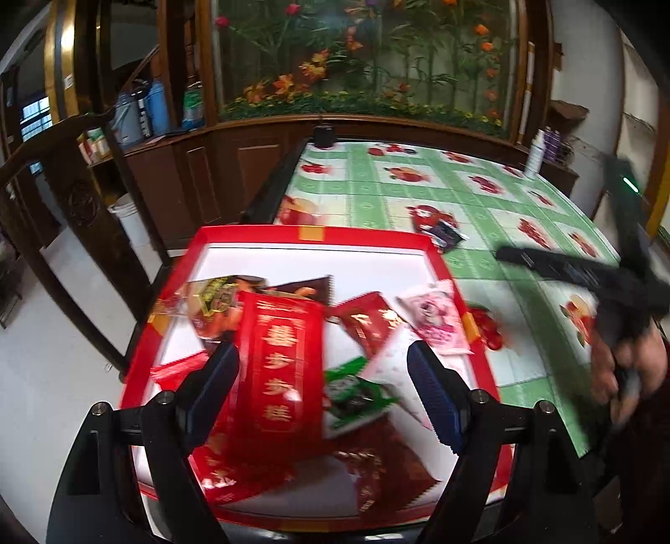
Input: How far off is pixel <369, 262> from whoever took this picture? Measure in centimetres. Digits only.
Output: 27.5
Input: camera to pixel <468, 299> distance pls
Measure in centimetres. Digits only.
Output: 24.4
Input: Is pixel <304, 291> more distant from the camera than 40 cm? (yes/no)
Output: no
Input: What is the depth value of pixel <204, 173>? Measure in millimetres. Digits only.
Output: 1289
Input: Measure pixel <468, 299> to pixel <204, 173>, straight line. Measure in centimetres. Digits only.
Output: 146.6
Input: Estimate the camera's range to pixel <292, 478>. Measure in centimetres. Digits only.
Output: 12.3
